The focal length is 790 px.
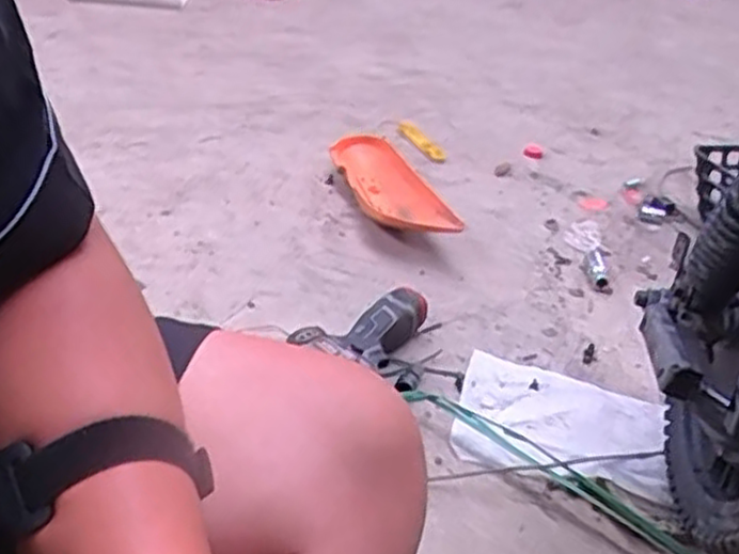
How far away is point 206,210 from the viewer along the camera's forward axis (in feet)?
3.66

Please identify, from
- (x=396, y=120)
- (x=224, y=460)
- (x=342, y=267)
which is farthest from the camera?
(x=396, y=120)

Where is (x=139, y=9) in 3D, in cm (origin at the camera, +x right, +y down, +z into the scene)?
(-55.2, -64.2, 190.2)

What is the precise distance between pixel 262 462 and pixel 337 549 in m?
0.06

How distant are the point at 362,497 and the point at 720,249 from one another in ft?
1.02

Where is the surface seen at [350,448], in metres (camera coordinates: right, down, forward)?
(-0.009, 0.084, 0.386)

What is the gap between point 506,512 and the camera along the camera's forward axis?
2.443ft

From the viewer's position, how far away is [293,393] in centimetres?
40.5

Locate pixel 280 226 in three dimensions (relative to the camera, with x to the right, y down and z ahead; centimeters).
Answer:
(-12.6, -7.1, 111.4)

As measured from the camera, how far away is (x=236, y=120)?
1374 mm

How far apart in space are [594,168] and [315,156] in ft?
1.58

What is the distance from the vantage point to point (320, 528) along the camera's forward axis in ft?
1.22

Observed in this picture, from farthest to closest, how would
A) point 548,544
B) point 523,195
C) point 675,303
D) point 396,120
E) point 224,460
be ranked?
point 396,120 → point 523,195 → point 548,544 → point 675,303 → point 224,460

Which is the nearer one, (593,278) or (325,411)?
(325,411)

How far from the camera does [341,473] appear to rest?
0.38 meters

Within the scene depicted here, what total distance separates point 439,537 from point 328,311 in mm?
328

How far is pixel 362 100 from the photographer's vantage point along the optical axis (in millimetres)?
1505

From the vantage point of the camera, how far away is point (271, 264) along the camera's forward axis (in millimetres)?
1012

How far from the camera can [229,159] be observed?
4.159ft

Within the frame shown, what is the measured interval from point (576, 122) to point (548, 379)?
2.441 feet

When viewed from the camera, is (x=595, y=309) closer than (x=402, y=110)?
Yes

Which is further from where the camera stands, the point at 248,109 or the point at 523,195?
the point at 248,109

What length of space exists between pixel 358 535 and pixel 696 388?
0.853 feet
